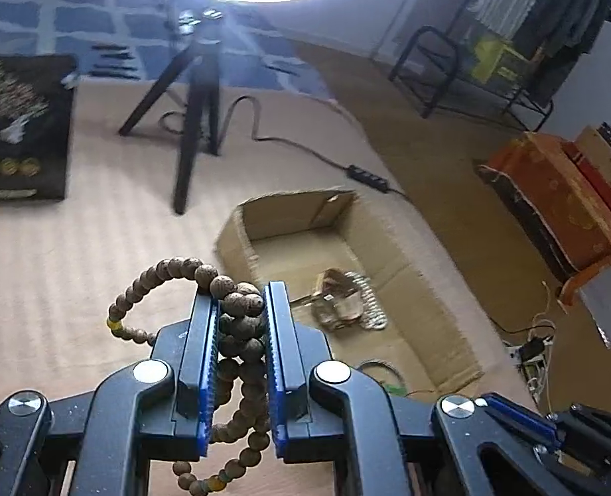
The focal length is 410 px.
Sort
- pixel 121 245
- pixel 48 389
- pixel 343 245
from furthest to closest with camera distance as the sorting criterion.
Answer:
1. pixel 343 245
2. pixel 121 245
3. pixel 48 389

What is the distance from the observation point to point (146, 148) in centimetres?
43.3

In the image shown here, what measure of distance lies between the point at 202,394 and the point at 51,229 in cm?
31.7

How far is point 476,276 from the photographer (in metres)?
1.20

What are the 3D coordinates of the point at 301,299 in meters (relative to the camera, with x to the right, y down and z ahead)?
(-0.003, 0.050, 0.393)

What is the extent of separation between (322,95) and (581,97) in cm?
267.9

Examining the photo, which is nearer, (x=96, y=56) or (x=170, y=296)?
(x=170, y=296)

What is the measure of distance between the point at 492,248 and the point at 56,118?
1389 millimetres

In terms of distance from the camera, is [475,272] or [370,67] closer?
[475,272]

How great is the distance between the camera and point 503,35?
179.7 centimetres

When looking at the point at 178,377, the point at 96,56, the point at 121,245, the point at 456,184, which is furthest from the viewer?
the point at 456,184

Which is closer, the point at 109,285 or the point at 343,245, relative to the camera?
the point at 109,285

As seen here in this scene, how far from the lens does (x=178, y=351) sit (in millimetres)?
87

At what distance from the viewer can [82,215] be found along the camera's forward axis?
1.115 ft

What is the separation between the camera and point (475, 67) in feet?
6.31

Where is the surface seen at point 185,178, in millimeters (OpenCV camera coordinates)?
(-120, -69, 393)

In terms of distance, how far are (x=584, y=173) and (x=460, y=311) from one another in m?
1.59

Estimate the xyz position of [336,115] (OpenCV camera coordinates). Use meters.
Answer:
(0.058, -0.232, 0.696)

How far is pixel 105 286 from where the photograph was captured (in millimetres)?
311

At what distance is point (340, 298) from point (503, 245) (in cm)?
122.7

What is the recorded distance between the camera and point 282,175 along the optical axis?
51.6cm

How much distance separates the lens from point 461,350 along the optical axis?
1.251 ft

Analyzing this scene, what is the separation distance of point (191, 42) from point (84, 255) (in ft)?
0.70
